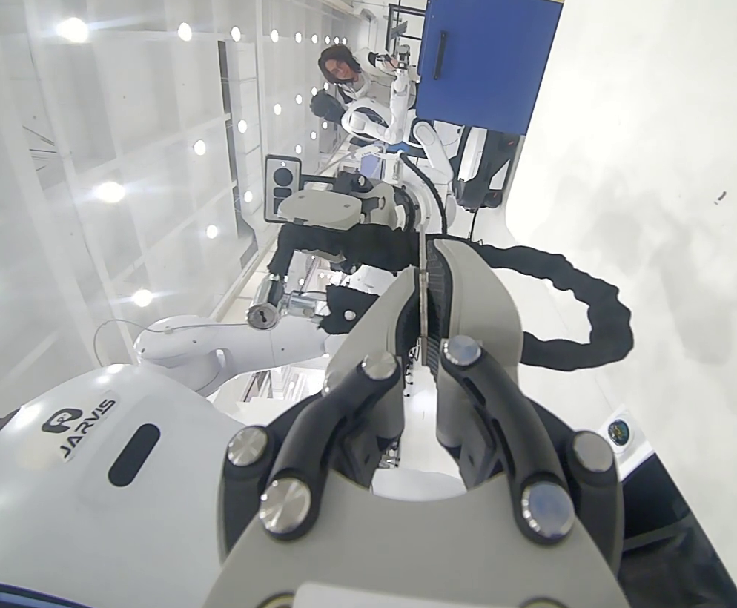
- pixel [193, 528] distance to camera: 39 centimetres
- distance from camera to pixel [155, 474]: 39 centimetres
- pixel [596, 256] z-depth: 39 centimetres
